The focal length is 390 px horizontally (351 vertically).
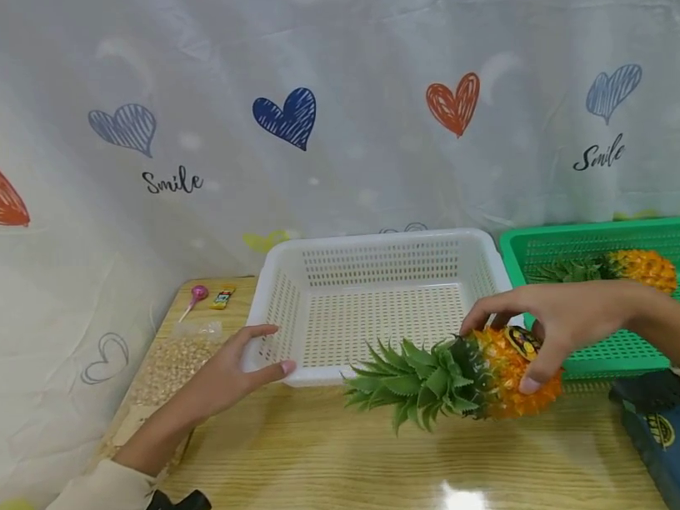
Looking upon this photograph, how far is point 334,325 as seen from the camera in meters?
0.629

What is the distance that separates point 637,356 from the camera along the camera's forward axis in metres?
0.411

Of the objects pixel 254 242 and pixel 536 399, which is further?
pixel 254 242

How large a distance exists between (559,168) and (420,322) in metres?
0.319

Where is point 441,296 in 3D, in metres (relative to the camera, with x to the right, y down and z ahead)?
(0.167, 0.077, 0.634)

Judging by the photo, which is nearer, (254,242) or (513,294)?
(513,294)

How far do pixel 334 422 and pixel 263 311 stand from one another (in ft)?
0.627

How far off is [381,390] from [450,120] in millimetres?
361

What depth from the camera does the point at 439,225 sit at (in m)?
0.619

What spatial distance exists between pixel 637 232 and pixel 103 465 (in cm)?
73.4

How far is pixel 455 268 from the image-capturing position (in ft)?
2.073

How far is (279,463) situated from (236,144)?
0.449 meters

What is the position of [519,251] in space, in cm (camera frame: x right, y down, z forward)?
(27.3, -0.7, 57.4)

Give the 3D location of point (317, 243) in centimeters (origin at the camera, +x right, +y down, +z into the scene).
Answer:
(-3.6, -2.0, 64.7)

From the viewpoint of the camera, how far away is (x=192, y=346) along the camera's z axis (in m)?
0.603

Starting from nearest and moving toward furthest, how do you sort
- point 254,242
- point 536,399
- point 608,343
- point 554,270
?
point 536,399 < point 608,343 < point 554,270 < point 254,242

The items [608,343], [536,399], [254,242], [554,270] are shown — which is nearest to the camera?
[536,399]

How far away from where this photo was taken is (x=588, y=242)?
0.575 meters

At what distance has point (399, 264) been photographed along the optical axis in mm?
644

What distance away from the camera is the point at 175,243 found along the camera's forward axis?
0.687m

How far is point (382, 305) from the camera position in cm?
64.2

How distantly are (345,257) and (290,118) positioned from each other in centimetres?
25.1

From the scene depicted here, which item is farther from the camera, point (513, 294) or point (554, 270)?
point (554, 270)
